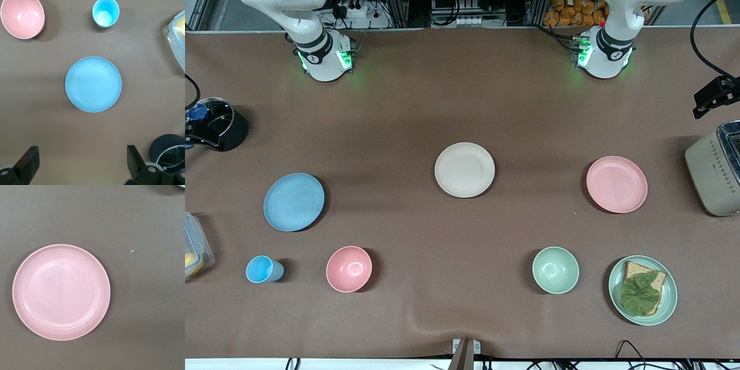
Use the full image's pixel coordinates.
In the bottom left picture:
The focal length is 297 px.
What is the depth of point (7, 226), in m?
0.604
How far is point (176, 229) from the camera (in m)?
0.591
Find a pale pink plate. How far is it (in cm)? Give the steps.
Pixel: (60, 292)
Endpoints: (11, 292), (110, 292)
Apparent size = 110 − 11 = 99 px
Physical size ≈ 20.2 cm
Depth = focal length × physical size ÷ apparent size = 297 × 20.2 ÷ 99 = 60.6 cm
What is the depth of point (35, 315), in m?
0.628
